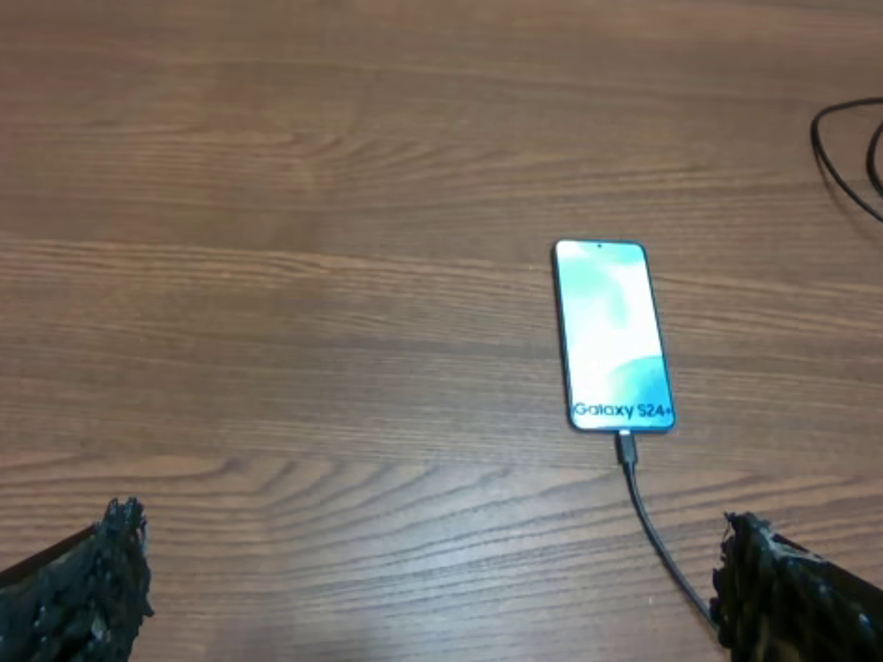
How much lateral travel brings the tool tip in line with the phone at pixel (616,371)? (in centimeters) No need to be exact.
Estimate: 13cm to the right.
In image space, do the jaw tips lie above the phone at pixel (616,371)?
No.
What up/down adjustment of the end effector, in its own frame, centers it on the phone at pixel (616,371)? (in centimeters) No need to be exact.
Move the gripper 14cm down.
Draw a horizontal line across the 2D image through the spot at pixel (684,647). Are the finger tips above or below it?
The finger tips appear above the spot at pixel (684,647) in the 2D image.
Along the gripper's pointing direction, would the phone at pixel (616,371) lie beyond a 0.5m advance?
no
